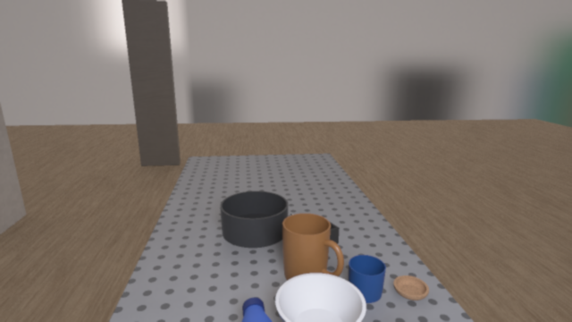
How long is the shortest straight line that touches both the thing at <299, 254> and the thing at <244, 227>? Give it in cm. 7.0
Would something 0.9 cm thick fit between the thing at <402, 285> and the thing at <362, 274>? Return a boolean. true
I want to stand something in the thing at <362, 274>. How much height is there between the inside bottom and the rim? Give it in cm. 4.6
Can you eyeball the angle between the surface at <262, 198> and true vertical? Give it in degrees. 1
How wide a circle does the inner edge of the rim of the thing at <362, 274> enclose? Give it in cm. 5.3
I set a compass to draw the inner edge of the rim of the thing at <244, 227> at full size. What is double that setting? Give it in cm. 13.1
